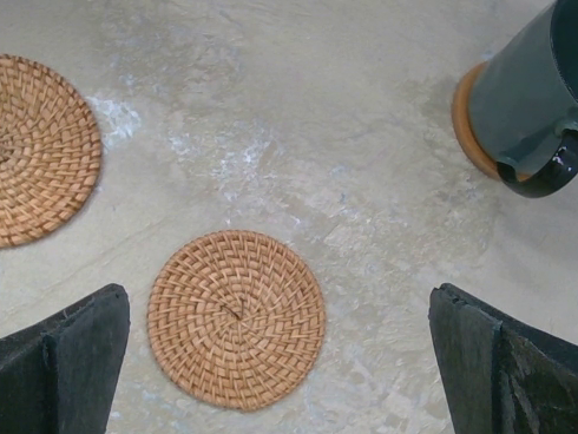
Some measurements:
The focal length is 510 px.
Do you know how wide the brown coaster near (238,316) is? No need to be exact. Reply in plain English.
The span of the brown coaster near (238,316) from edge to edge is 10 cm.
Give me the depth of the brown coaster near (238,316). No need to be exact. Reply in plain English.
Along the camera's viewing axis, the brown coaster near (238,316) is 28 cm out.
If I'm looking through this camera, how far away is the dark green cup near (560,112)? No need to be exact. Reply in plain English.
In camera coordinates, the dark green cup near (560,112) has a depth of 26 cm.
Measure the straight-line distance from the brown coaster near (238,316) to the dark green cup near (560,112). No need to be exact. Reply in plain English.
Between the brown coaster near (238,316) and the dark green cup near (560,112), the distance is 20 cm.
